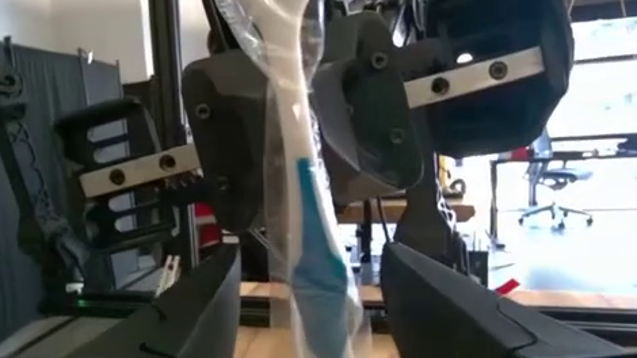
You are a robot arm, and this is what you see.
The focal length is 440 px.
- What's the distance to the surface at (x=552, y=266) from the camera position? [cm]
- I'd estimate 301.1 cm.
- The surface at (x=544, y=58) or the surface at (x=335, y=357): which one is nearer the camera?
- It's the surface at (x=335, y=357).
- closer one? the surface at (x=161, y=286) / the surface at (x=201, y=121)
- Looks like the surface at (x=201, y=121).
